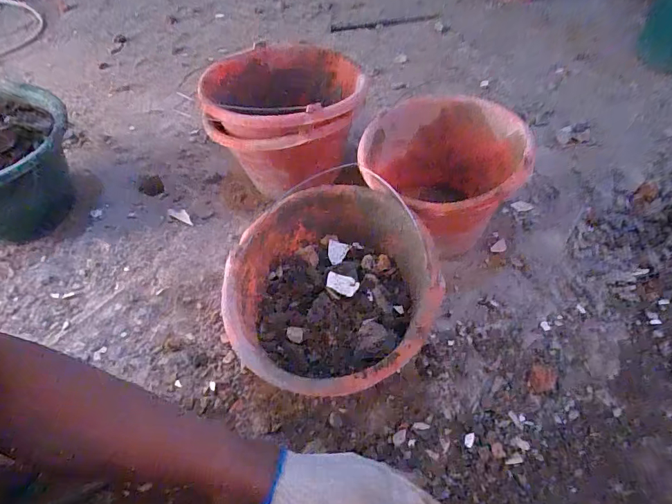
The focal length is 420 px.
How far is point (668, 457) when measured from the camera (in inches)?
18.45

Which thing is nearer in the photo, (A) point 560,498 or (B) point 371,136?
(A) point 560,498

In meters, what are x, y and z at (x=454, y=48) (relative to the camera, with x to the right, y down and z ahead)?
(0.288, -0.495, 1.026)

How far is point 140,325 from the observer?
599mm

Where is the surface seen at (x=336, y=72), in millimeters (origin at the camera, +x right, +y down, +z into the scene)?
(1, -296, 697)

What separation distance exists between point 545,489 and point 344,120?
51.8cm

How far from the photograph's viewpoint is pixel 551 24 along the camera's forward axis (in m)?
1.059

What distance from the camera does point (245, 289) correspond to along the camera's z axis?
0.473 meters

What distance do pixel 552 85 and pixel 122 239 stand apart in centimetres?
93.4

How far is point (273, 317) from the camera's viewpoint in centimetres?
47.5

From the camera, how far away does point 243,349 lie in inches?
16.40

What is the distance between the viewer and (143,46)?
40.58 inches

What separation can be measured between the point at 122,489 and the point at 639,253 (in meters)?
0.768

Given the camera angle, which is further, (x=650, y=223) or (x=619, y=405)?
(x=650, y=223)

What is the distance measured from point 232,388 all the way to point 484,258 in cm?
40.8

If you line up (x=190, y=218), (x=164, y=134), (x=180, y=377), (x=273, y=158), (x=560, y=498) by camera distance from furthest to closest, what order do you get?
(x=164, y=134)
(x=190, y=218)
(x=273, y=158)
(x=180, y=377)
(x=560, y=498)

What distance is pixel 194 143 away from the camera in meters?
0.829

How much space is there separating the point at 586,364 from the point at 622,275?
0.581ft

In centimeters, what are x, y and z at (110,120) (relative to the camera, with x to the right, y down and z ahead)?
(-47.3, -27.6, 88.5)

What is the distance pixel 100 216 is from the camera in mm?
725

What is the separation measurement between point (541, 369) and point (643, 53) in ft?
2.756

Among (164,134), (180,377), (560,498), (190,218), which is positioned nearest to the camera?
(560,498)

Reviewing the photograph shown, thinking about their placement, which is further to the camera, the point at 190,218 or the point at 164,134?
the point at 164,134
